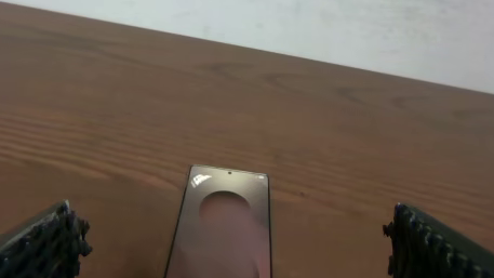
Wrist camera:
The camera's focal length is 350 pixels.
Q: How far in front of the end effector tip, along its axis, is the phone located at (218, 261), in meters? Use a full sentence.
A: In the pointing direction, the distance still to close between the jaws and the phone located at (218, 261) is 0.115 meters.
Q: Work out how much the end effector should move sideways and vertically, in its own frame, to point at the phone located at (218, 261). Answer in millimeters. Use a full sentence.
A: In the gripper's frame, pointing the fingers straight at the phone located at (218, 261) calls for a shift of 19 millimeters to the left and 156 millimeters down.
